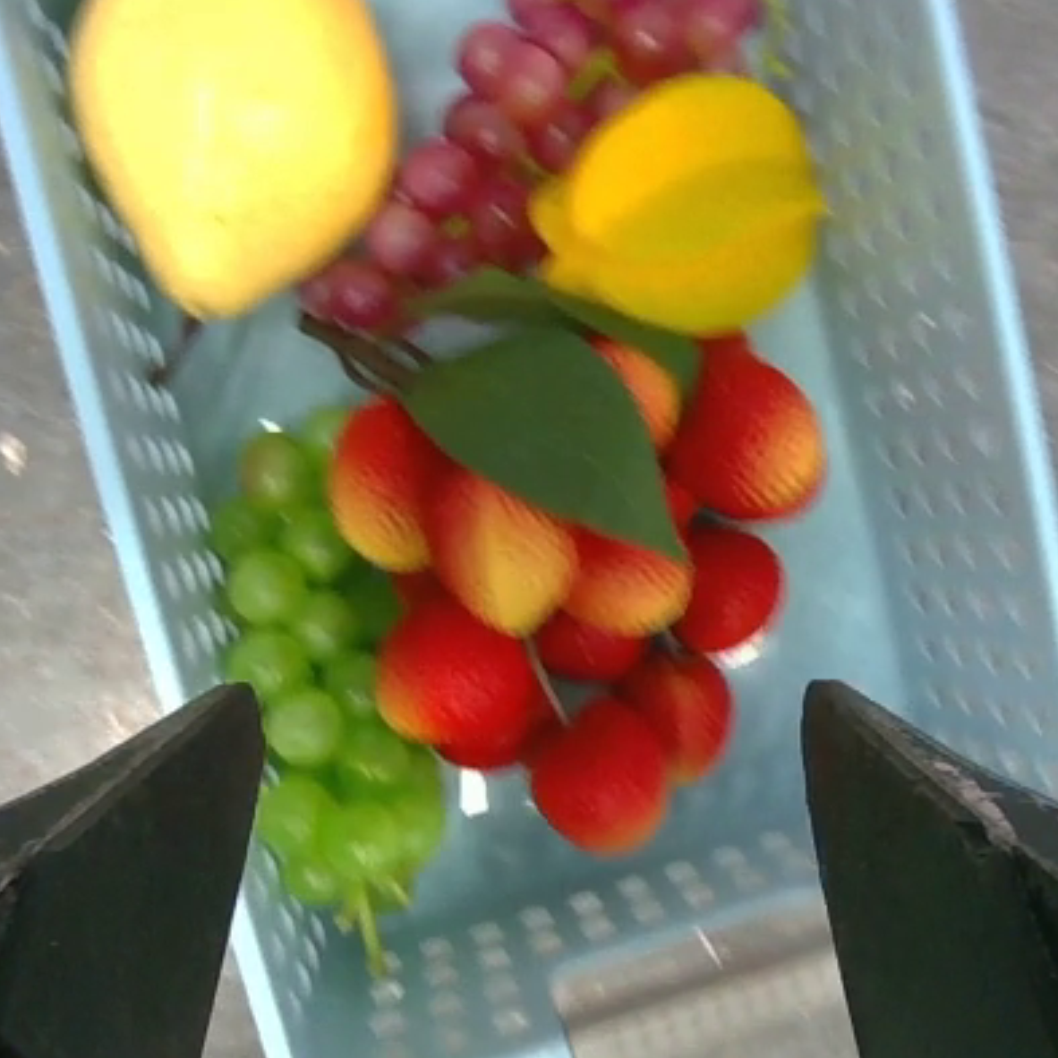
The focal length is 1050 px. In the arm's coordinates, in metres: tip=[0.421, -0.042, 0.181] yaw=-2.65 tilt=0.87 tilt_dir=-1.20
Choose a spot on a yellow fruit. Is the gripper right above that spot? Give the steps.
Yellow fruit: pixel (232, 89)
Spot straight below the gripper: (470, 647)
Gap right in the image ≈ -0.053 m
Gap up in the image ≈ 0.122 m
Image right, in the arm's axes = (cos(yaw), sin(yaw)) = (cos(-2.65), sin(-2.65)) = (-0.882, -0.472)
Image up, in the arm's axes = (-sin(yaw), cos(yaw)) = (0.472, -0.882)
Move = gap right × image right + gap up × image up = -0.053 × (-0.882, -0.472) + 0.122 × (0.472, -0.882) = (0.104, -0.083) m
Target = tip + move = (0.421, -0.042) + (0.104, -0.083) = (0.525, -0.125) m
Distance to move = √(0.104² + (-0.083)²) = 0.133 m
Lined up (within 0.02 m)? 0.133 ≥ 0.02, so no
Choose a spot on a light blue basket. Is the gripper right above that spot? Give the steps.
Light blue basket: pixel (930, 559)
Spot straight below the gripper: (470, 647)
Gap right in the image ≈ 0.131 m
Gap up in the image ≈ 0.020 m
Image right, in the arm's axes = (cos(yaw), sin(yaw)) = (cos(-2.65), sin(-2.65)) = (-0.882, -0.472)
Image up, in the arm's axes = (-sin(yaw), cos(yaw)) = (0.472, -0.882)
Move = gap right × image right + gap up × image up = 0.131 × (-0.882, -0.472) + 0.020 × (0.472, -0.882) = (-0.106, -0.079) m
Target = tip + move = (0.421, -0.042) + (-0.106, -0.079) = (0.315, -0.121) m
Distance to move = √((-0.106)² + (-0.079)²) = 0.132 m
Lined up (within 0.02 m)? 0.132 ≥ 0.02, so no
